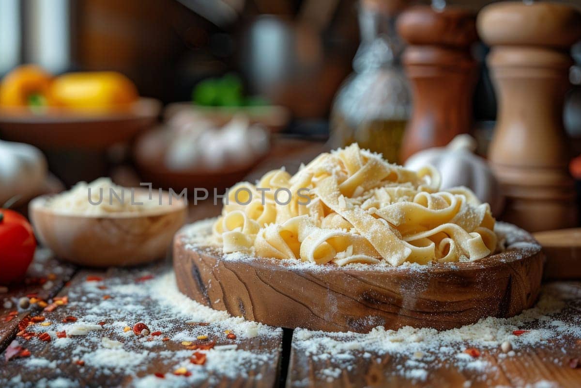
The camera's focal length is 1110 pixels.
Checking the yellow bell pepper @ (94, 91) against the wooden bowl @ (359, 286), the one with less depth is the wooden bowl.
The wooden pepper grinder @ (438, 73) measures 6.6 cm across.
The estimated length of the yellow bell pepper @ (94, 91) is 10.9 cm.
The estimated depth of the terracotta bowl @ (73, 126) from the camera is 128.1 cm.
